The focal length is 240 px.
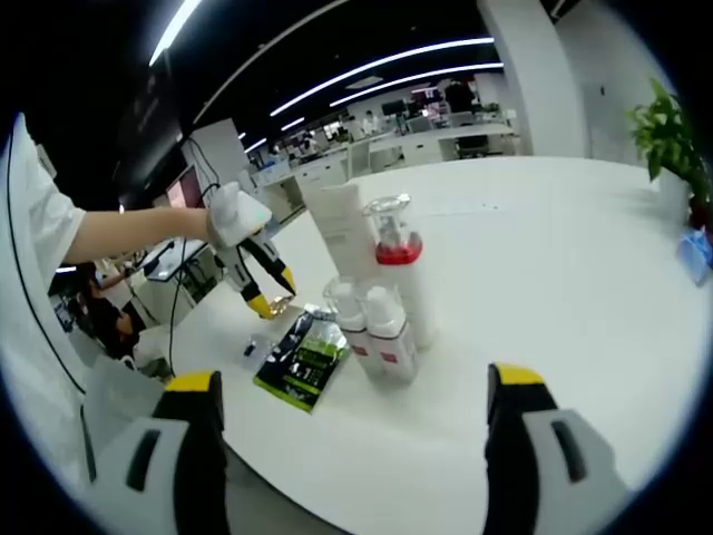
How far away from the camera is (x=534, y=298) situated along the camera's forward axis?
231mm

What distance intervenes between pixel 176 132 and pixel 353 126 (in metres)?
5.139

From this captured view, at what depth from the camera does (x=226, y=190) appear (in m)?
0.249

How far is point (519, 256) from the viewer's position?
301 millimetres

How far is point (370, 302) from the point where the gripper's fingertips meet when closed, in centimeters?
5.3

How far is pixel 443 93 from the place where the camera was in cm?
328.0

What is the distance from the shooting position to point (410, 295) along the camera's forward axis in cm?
20.0

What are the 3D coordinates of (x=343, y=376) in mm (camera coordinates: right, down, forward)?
(-12, 127, 250)

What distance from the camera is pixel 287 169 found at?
3457 mm

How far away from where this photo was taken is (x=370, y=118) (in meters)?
4.462

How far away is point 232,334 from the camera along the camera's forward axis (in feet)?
1.277

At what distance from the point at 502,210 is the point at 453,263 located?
22.3 cm

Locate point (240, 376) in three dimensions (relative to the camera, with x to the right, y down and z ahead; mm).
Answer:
(-171, 164, 292)

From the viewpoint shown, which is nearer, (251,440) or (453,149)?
(251,440)

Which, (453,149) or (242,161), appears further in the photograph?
(242,161)

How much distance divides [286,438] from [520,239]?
455 mm

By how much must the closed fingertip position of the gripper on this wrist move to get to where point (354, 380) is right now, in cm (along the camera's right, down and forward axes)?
(-1.1, 7.2, 11.2)

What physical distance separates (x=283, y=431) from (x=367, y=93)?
5.802 m

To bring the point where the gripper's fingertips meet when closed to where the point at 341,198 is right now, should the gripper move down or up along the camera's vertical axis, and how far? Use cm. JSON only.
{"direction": "up", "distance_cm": 11.3}

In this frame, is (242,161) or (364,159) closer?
(364,159)

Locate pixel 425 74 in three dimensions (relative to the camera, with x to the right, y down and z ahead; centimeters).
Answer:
(153.8, -417.5, 361.4)

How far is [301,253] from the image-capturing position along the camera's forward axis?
1.925ft

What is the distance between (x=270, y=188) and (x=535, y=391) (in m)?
4.003

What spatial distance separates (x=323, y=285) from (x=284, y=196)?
3.687 meters

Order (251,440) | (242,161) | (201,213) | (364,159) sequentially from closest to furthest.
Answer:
(251,440) < (201,213) < (364,159) < (242,161)

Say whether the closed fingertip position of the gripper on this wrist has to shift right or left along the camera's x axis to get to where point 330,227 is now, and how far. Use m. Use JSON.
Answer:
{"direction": "left", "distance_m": 0.033}

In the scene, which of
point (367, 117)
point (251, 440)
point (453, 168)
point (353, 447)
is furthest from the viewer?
point (367, 117)
